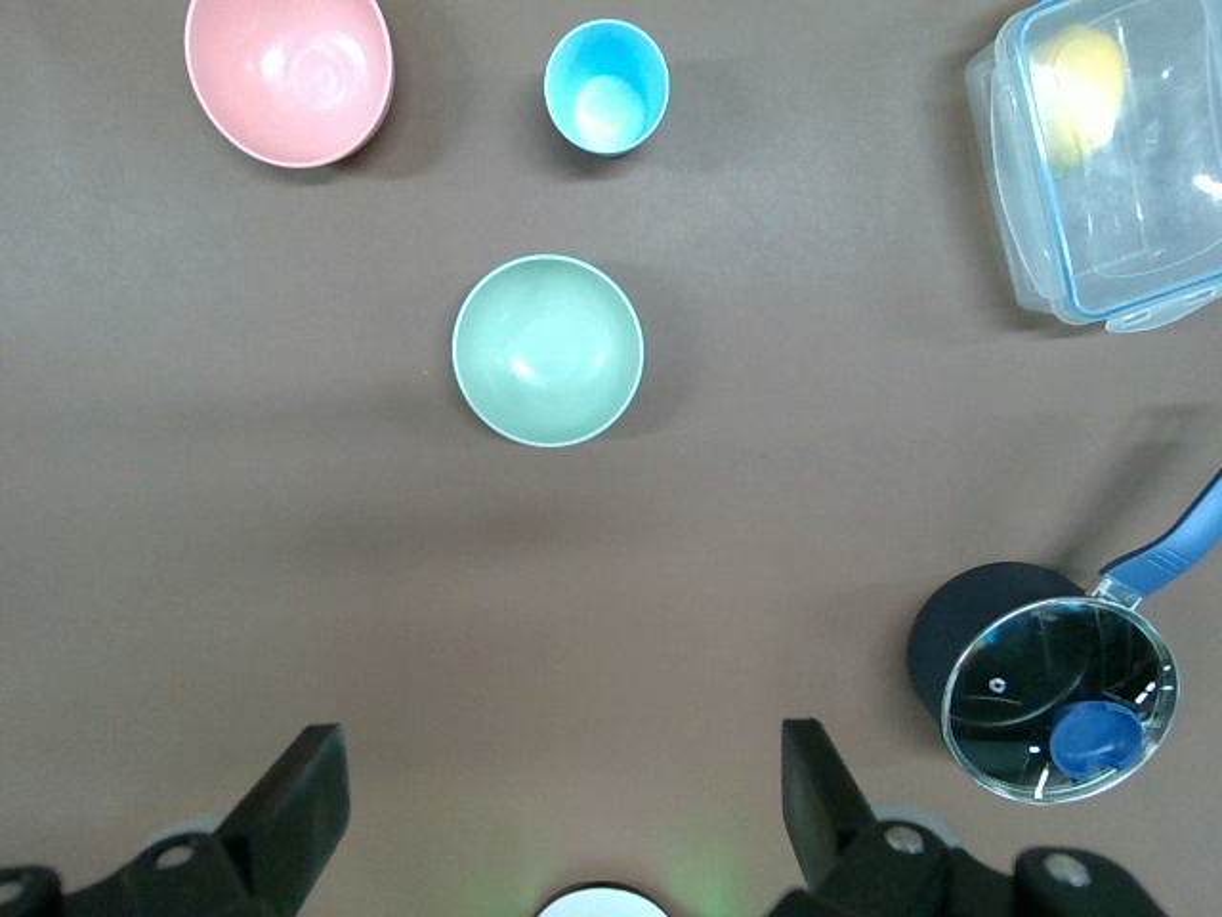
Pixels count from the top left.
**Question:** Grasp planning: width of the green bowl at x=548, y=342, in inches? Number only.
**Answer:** 5.5

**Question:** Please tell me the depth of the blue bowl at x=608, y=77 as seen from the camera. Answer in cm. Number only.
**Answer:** 52.2

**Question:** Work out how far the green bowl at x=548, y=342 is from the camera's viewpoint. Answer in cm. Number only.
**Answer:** 56.9

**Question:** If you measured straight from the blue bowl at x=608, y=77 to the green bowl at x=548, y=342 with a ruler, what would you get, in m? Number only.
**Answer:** 0.193

